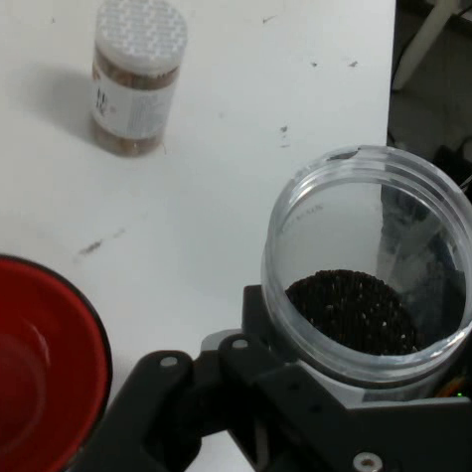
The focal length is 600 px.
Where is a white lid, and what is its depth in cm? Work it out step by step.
Position in the image: (141, 34)
Opposite edges: (95, 38), (186, 38)
Size in pixels = 186 − 95 = 91 px
True size ≈ 6.1 cm
Distance from the camera = focal length × true size ÷ size in pixels = 600 × 6.1 ÷ 91 = 40.2 cm
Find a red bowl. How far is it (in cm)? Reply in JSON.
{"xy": [26, 358], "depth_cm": 39.9}
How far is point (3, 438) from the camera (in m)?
0.378
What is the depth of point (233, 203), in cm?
51.6
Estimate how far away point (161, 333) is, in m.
0.445
